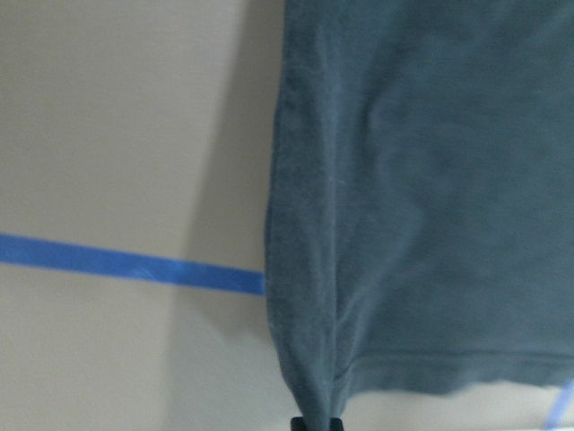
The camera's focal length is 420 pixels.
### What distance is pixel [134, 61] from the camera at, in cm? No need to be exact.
12 cm

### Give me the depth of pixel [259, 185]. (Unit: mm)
149 mm

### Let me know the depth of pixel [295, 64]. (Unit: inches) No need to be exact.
5 in

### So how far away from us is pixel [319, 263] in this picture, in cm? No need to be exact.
15 cm

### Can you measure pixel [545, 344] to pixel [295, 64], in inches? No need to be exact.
8 in

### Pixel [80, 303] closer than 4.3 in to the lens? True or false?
false

